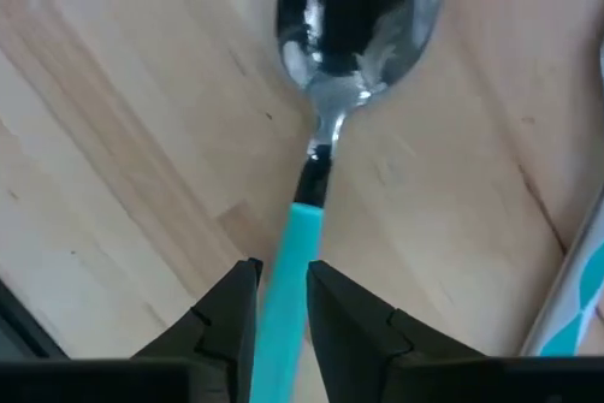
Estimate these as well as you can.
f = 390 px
Prompt: If you rotated this photo by 180 degrees, would the shiny silver spoon located at [332, 114] be the higher of the two, compared with the knife located at [591, 270]?
Response: no

Prompt: Suppose someone exchanges the positions of the knife located at [591, 270] and the shiny silver spoon located at [332, 114]; where would the knife located at [591, 270] sit relative to the shiny silver spoon located at [332, 114] in the photo, right or left?
Response: left

Prompt: Suppose the shiny silver spoon located at [332, 114] was accidentally set down in the knife located at [591, 270]'s spot. To return it, should it go left or right in this view?
Response: left

Prompt: In a top-to-bottom list of what's in the photo, would the shiny silver spoon located at [332, 114] be placed after the knife located at [591, 270]?
Response: no

